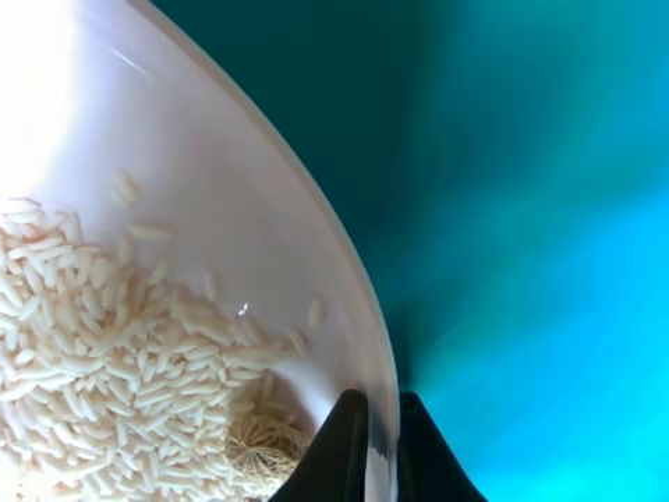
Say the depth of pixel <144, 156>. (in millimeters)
69 mm

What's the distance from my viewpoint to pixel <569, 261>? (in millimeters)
79 mm

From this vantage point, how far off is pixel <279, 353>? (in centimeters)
8.2 cm

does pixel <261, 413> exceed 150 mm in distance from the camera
No

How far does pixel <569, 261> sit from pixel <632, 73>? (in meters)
0.033 m

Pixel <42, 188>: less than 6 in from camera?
Yes

